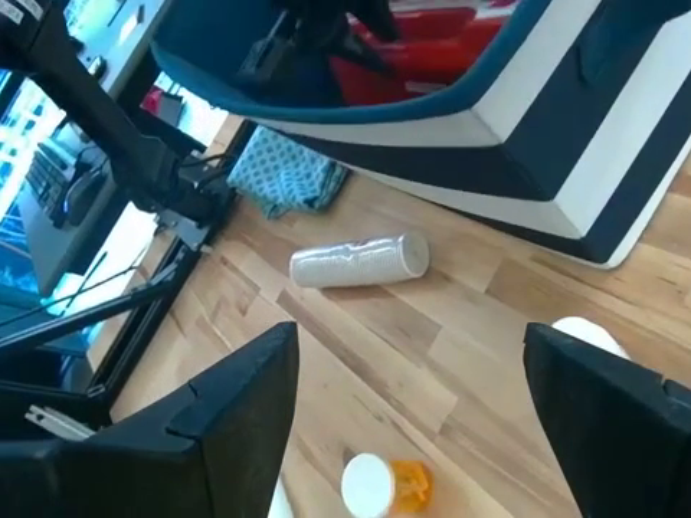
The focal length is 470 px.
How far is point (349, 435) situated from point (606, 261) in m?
0.281

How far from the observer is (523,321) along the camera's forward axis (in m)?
0.381

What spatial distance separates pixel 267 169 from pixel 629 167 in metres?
0.486

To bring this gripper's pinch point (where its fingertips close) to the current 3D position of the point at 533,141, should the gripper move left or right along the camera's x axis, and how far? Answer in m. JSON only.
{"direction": "right", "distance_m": 0.065}

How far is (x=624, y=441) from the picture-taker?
0.223 ft

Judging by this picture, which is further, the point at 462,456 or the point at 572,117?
the point at 462,456

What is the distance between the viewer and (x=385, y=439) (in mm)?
426

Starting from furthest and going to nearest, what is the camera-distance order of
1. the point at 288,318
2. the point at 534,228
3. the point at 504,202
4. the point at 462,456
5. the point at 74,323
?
the point at 74,323 > the point at 288,318 > the point at 462,456 > the point at 534,228 > the point at 504,202

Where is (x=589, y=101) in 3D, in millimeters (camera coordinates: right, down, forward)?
(116, -75, 215)

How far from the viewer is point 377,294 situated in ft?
1.629

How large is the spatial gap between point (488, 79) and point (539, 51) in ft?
0.094

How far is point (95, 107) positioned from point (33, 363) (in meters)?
0.472

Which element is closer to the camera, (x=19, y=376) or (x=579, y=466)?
(x=579, y=466)

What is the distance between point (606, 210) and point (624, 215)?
0.102 feet

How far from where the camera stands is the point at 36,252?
3.725 ft

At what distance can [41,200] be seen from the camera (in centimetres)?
120.9

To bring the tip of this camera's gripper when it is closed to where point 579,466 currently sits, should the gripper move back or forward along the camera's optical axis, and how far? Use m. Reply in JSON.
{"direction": "back", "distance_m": 0.027}

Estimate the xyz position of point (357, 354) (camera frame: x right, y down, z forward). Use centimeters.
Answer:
(1.4, 9.9, 48.4)

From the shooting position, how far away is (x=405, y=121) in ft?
0.639

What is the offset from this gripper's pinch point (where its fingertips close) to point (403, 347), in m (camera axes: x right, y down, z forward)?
(0.039, 0.066, 0.342)

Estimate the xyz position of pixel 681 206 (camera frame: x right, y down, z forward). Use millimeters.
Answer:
(250, -39, 332)

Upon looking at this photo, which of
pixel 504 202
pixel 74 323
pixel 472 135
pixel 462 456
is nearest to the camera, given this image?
pixel 472 135

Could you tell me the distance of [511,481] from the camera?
34.2 cm

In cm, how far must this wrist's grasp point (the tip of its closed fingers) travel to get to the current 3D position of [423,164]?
17.4

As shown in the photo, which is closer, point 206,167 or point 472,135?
point 472,135

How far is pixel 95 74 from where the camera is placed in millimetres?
1012

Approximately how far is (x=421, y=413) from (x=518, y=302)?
13.0 centimetres
